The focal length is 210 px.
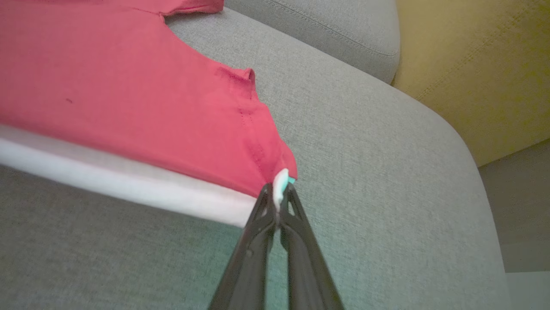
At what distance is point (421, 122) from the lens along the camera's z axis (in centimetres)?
29.9

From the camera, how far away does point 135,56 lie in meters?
0.152

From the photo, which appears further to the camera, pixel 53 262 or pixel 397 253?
pixel 397 253

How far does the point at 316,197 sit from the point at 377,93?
200 millimetres

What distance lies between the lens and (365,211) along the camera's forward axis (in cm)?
18.7

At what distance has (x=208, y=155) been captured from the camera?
0.130 metres

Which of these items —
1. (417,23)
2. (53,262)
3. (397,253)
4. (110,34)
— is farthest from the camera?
(417,23)

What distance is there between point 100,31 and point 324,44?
35.1 cm

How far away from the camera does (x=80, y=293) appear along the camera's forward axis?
10.3 centimetres

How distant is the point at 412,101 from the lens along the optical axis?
31.9 cm

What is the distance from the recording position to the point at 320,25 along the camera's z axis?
1.240 ft

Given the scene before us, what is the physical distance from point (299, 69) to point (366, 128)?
10.2cm

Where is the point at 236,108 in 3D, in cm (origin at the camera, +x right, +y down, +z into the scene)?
(-2.8, -4.6, 15.4)

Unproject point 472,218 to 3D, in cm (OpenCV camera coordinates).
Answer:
(23.4, 5.5, 24.5)

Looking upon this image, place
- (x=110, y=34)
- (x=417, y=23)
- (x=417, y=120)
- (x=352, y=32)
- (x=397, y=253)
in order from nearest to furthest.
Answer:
(x=110, y=34) < (x=397, y=253) < (x=417, y=120) < (x=352, y=32) < (x=417, y=23)

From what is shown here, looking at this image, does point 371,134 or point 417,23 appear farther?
point 417,23

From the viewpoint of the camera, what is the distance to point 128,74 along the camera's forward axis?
0.143 metres

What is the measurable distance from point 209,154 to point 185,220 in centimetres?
4.4

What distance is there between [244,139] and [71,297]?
0.125m

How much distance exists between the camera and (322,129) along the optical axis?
212 mm

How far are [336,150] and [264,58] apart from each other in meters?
0.128

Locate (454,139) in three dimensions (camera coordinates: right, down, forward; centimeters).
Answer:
(27.7, -5.1, 32.1)

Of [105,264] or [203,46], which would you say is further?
[203,46]
